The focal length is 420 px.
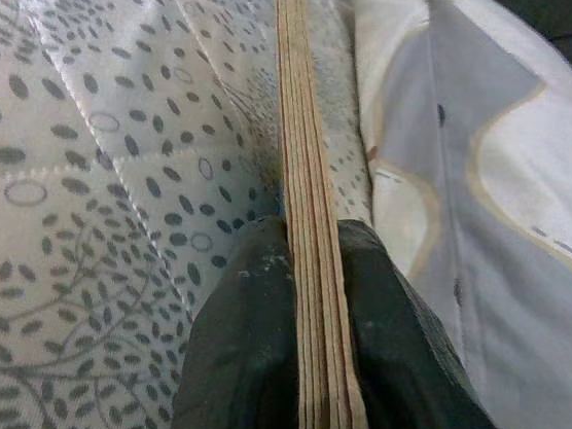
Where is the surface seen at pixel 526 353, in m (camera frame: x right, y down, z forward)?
(0.112, 0.065, 0.198)

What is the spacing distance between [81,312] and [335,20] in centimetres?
39.6

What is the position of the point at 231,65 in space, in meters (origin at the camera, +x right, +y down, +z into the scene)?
(-0.027, -0.075, 0.209)

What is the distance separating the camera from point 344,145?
32.0 centimetres

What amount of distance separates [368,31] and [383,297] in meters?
0.41

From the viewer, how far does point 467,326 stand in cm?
21.8

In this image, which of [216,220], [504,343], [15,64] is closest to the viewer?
[15,64]

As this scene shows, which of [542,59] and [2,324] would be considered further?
[542,59]

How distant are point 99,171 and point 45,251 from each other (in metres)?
0.03

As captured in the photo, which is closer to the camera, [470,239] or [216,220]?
[216,220]

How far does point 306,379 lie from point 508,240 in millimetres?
207

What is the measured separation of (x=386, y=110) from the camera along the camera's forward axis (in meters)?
0.35

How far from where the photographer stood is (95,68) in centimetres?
13.9

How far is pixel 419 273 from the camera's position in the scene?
0.26 metres

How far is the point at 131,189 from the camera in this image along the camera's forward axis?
0.13 m

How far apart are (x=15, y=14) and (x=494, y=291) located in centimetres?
23.7

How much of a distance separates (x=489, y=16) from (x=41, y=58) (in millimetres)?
330

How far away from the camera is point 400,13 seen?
38.4 cm

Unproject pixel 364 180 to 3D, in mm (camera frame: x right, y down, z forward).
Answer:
(59, -26, 317)

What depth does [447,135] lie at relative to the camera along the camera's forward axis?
293 mm

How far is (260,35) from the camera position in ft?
0.83

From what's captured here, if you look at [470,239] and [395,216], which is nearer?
[470,239]

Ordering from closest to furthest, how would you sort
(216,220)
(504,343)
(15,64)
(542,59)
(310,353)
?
(310,353), (15,64), (216,220), (504,343), (542,59)
